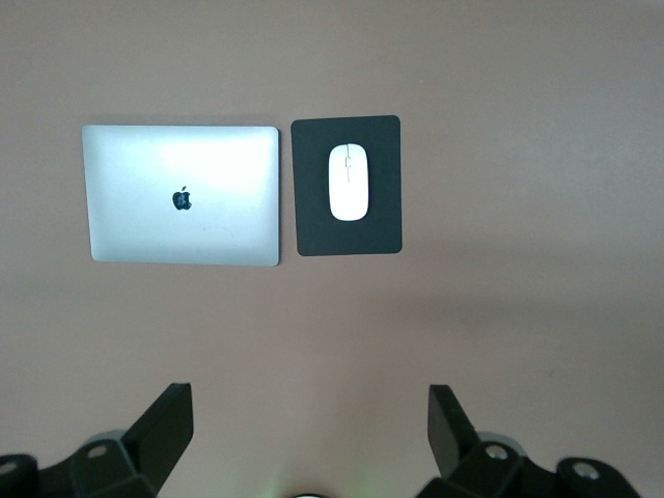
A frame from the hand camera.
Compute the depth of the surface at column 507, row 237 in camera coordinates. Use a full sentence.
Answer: The z-distance from the camera to the surface at column 507, row 237 is 62.3 cm.
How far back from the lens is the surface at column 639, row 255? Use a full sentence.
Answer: Along the camera's viewing axis, the surface at column 639, row 255 is 62.0 cm out.
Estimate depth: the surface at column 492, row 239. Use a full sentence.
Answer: Seen from the camera, the surface at column 492, row 239 lies at a depth of 62.5 cm.
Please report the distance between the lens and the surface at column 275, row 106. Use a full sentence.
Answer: The distance between the camera and the surface at column 275, row 106 comes out to 60.2 cm.
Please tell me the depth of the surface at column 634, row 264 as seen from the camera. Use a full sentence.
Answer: The estimated depth of the surface at column 634, row 264 from the camera is 62.3 cm.
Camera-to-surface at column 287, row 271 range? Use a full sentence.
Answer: Along the camera's viewing axis, the surface at column 287, row 271 is 64.3 cm out.
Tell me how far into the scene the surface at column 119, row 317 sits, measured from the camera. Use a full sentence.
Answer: The surface at column 119, row 317 is at a depth of 66.3 cm.
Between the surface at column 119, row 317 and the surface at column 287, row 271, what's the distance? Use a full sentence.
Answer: The estimated distance from the surface at column 287, row 271 to the surface at column 119, row 317 is 29.4 cm.
